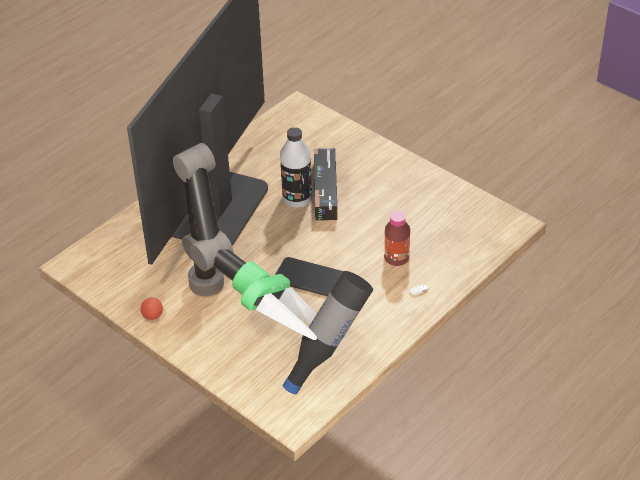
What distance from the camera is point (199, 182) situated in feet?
7.466

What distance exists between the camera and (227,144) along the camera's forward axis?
2.658m

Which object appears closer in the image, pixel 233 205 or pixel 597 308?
pixel 233 205

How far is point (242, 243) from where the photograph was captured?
260.6 centimetres

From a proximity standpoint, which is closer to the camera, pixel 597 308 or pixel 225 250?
pixel 225 250

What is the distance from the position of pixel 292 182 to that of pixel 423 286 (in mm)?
356

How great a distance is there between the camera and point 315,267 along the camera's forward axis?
254.1 cm

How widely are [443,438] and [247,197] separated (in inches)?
31.83

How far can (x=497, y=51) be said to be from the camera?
165.14 inches

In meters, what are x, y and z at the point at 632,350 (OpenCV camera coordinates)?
(0.788, 0.279, 3.256)

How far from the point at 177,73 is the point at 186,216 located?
402 mm

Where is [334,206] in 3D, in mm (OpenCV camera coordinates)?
(29, -68, 2624)

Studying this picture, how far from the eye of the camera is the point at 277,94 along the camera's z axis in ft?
13.294

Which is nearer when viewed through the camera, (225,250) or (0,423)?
(225,250)

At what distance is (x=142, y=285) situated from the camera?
2526mm

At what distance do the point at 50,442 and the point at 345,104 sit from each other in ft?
4.863

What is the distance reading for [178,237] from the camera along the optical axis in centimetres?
261.5
